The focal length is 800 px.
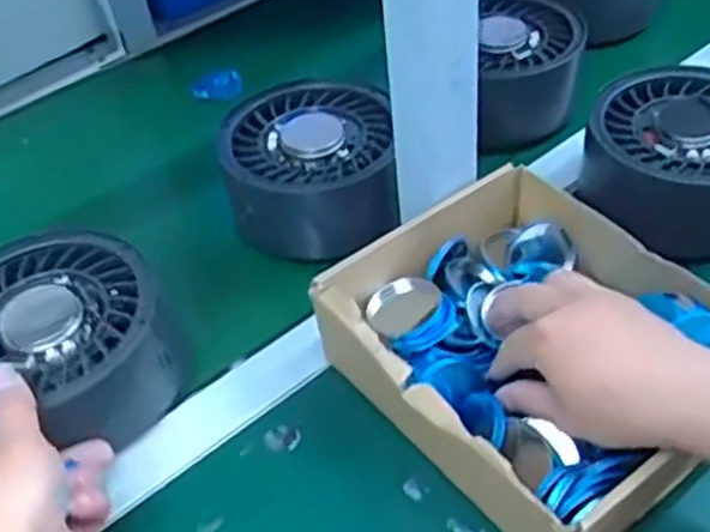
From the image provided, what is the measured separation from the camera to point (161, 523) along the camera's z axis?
0.452 m

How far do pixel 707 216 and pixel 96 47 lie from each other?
0.610 m

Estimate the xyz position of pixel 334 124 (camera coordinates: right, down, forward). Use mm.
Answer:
(-15, -105, 609)

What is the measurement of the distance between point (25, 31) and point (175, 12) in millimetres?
148

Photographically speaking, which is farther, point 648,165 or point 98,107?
point 98,107

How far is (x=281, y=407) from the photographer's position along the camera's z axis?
498 millimetres

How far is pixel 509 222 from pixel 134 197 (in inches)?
18.83

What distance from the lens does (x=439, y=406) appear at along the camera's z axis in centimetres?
42.4

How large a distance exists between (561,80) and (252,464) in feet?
1.301

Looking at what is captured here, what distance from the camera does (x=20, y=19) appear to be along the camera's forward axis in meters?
0.802

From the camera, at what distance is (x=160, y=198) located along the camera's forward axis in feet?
2.957

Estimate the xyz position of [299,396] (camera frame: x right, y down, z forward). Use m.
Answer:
(-0.035, 0.082, 0.502)

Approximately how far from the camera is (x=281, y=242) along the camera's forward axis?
0.609m

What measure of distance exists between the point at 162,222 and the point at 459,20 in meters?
0.537

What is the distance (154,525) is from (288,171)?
0.257 m

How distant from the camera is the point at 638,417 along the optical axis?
37.3cm

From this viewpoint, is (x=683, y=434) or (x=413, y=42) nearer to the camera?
(x=683, y=434)

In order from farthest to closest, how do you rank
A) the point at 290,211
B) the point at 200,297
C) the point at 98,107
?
the point at 200,297 → the point at 98,107 → the point at 290,211

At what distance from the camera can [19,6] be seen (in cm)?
79.6

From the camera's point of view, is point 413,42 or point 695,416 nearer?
point 695,416

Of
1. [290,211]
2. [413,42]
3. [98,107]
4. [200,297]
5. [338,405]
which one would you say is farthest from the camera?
[200,297]

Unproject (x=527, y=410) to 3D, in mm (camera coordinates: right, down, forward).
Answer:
(94, 79, 428)

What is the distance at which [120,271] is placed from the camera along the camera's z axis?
504 millimetres
